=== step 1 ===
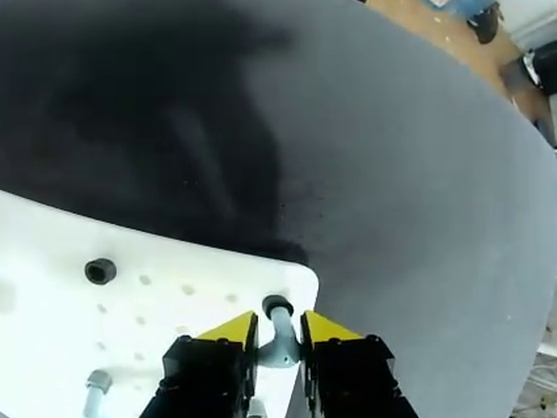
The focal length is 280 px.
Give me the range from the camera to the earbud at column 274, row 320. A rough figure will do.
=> 10 cm
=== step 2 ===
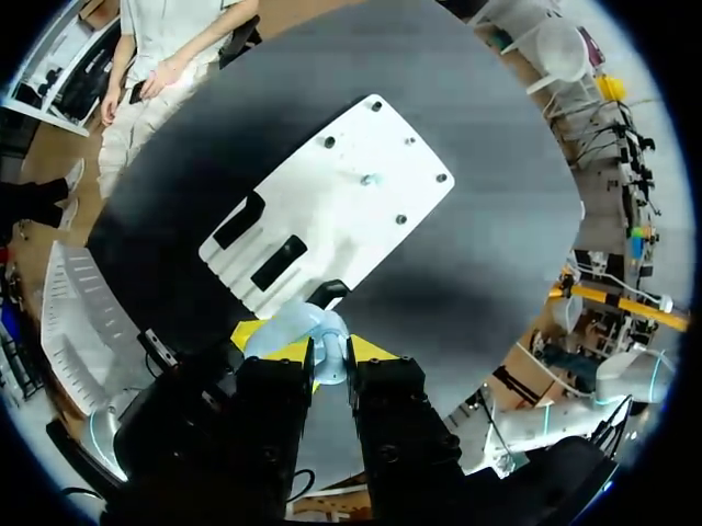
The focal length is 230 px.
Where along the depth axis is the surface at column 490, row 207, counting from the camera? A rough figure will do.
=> 29 cm
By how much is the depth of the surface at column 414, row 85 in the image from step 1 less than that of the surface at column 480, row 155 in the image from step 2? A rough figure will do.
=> 12 cm
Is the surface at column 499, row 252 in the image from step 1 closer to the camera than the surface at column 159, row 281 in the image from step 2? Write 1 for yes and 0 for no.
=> 1
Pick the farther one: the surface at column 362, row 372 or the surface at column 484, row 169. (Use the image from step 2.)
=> the surface at column 484, row 169
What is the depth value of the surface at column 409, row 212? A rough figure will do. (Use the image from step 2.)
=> 26 cm
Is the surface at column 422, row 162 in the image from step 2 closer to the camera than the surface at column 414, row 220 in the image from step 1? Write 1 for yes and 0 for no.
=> 0
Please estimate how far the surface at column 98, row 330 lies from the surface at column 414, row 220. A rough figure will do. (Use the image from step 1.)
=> 18 cm
